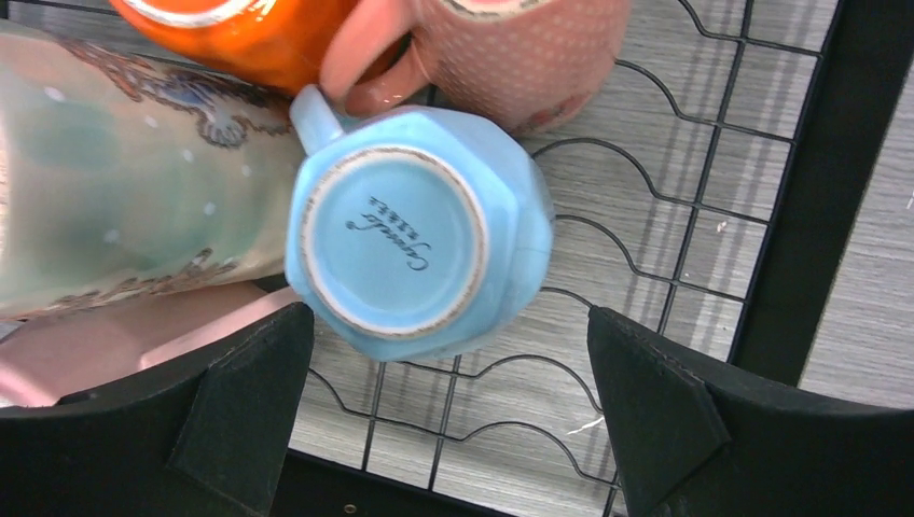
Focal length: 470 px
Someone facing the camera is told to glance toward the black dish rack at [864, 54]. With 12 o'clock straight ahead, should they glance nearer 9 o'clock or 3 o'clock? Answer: 9 o'clock
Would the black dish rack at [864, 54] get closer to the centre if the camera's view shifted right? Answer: yes
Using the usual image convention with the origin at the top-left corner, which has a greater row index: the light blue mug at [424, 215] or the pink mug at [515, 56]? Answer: the light blue mug
